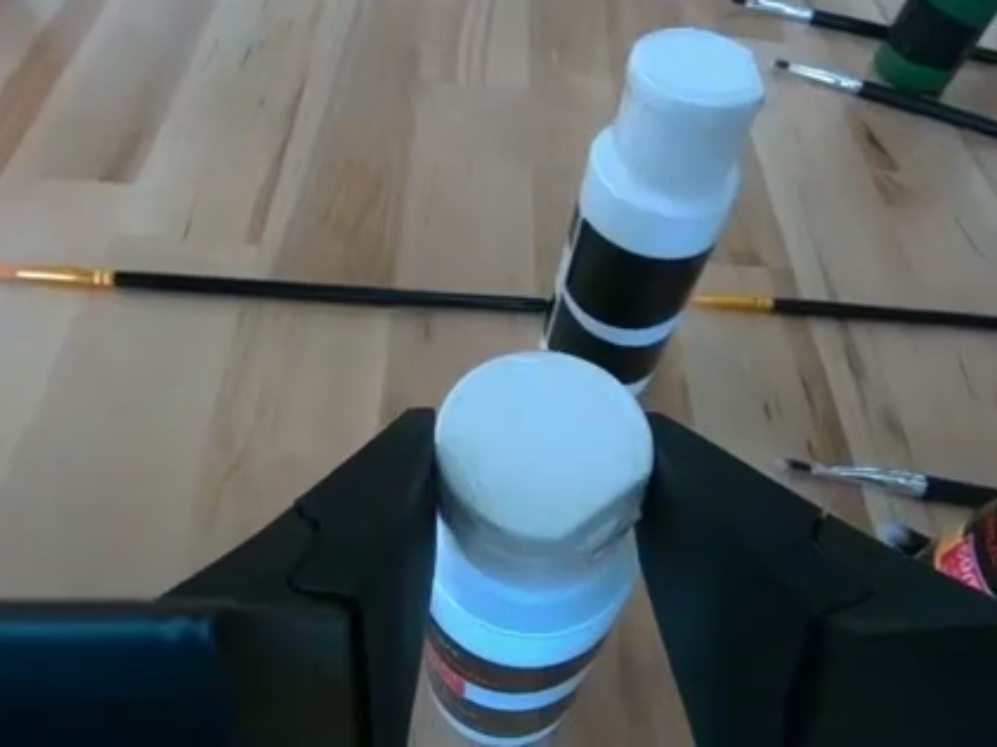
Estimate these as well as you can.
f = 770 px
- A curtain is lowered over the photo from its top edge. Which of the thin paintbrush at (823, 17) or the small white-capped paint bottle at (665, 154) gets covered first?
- the thin paintbrush
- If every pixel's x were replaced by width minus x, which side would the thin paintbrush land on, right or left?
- left
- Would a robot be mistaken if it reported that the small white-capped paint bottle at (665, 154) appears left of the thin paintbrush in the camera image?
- no
